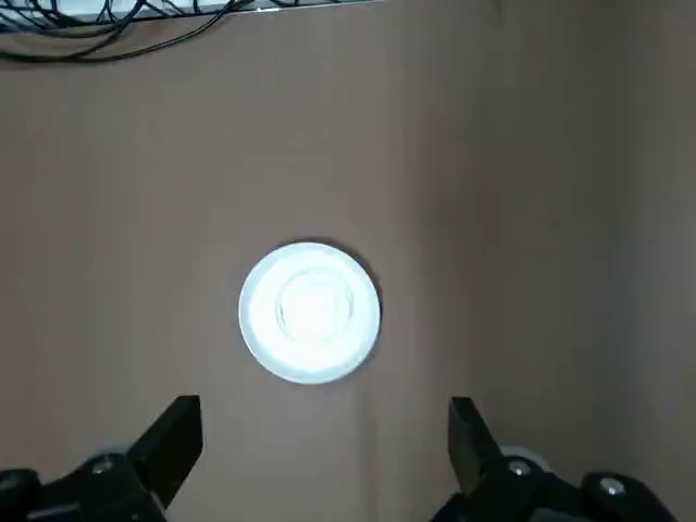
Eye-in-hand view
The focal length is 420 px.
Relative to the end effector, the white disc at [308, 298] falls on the left.
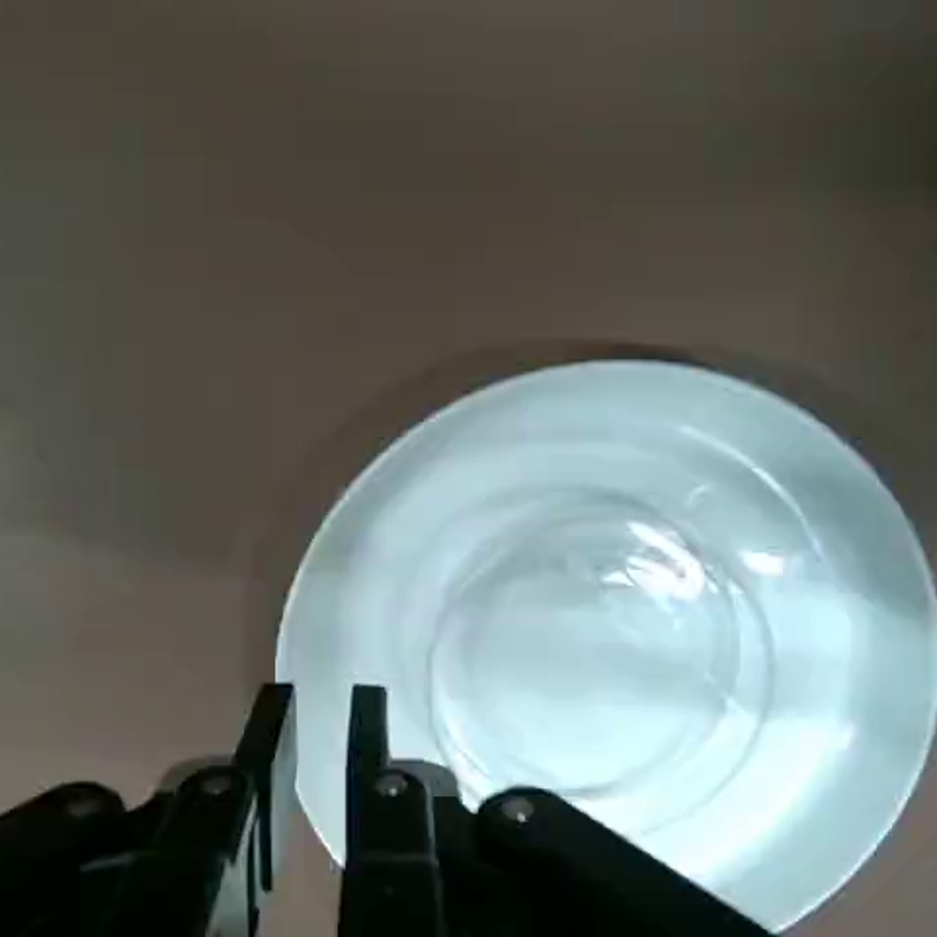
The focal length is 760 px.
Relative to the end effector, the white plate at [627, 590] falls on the right.
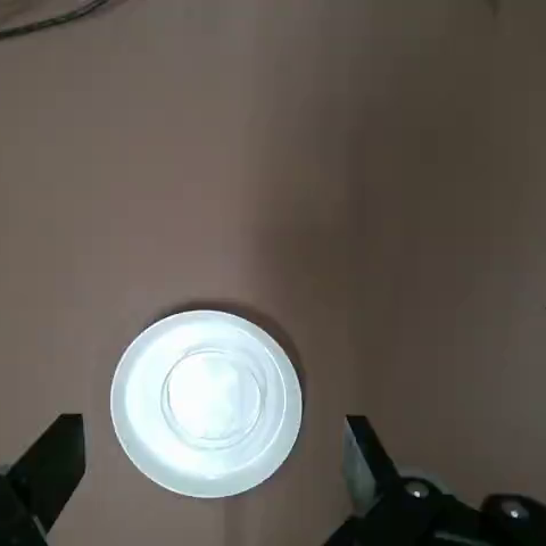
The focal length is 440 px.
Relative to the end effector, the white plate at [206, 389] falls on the left.
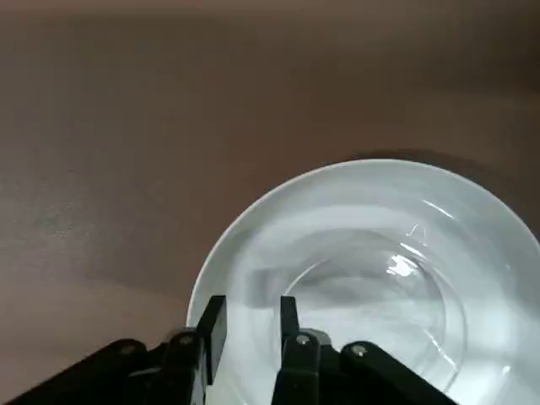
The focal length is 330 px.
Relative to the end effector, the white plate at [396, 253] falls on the right.
